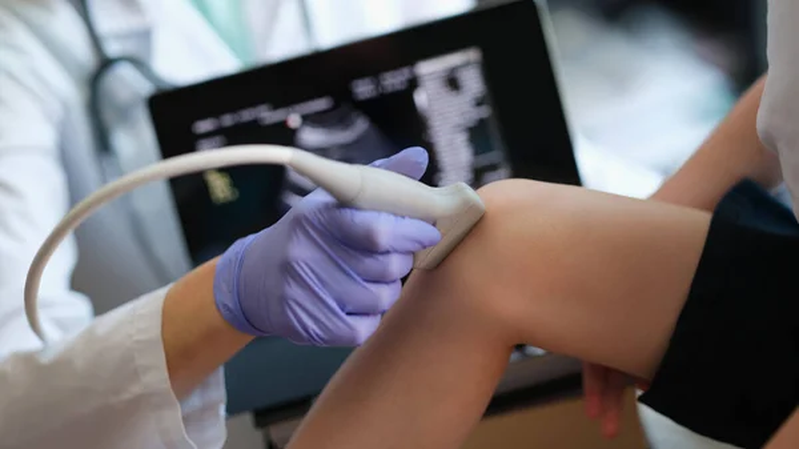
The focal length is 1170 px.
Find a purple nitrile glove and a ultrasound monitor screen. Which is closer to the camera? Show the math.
Purple nitrile glove: pixel (322, 268), depth ≈ 71.3 cm
Ultrasound monitor screen: pixel (348, 137), depth ≈ 109.9 cm
Comparison: 71.3 < 109.9
Closer to the camera: purple nitrile glove
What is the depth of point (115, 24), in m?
1.217
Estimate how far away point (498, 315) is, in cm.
70.8
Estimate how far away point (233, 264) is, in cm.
74.8
